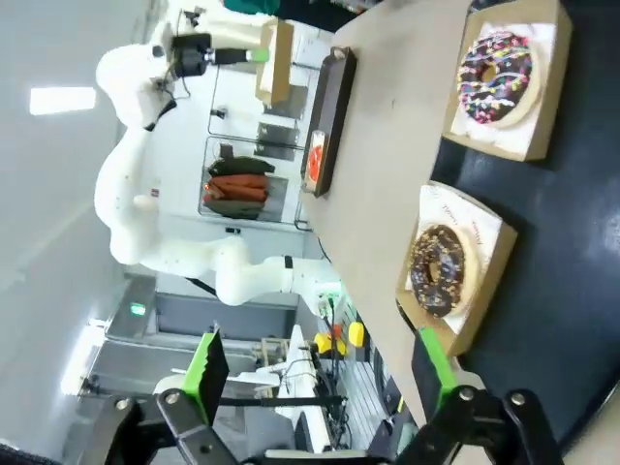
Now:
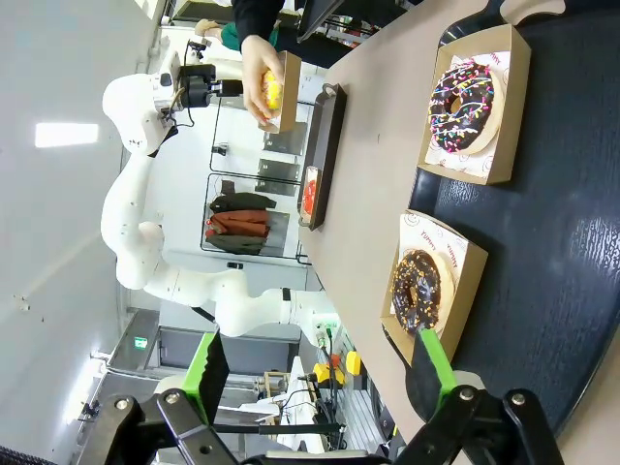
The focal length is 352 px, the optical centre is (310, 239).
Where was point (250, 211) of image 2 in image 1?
[248, 176]
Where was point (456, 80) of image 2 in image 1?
[491, 49]
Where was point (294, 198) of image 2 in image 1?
[295, 163]
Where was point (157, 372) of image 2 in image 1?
[155, 339]
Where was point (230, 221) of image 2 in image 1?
[228, 185]
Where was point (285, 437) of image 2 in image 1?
[284, 408]
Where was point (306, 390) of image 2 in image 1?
[306, 360]
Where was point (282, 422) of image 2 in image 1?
[281, 392]
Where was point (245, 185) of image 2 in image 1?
[244, 149]
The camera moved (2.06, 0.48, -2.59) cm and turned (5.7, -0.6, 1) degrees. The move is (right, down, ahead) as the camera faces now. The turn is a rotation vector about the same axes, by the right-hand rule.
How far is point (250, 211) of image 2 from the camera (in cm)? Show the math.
Match in image 1: (248, 176)
Lens distortion: small
With the camera's turn undone = (248, 176) rotated by (-5.7, 0.6, -1) degrees = (252, 213)
Shift in x = 252 - 250 = 2 px, too small to triangulate
Depth by eye ≈ 401.5 cm
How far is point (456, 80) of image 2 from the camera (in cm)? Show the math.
Match in image 1: (491, 49)
Lens distortion: too large to triangulate
Depth by eye ≈ 29.8 cm
